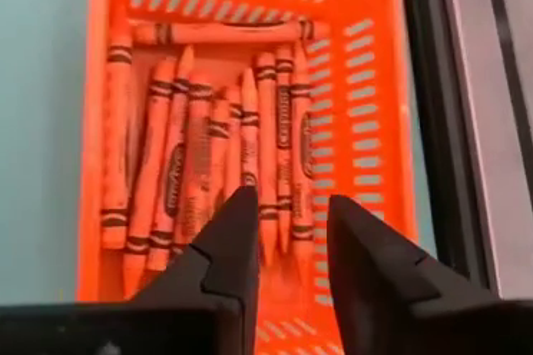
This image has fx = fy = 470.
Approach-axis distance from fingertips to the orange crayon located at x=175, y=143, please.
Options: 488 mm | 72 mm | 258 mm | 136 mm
72 mm
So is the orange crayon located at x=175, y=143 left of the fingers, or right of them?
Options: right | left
left
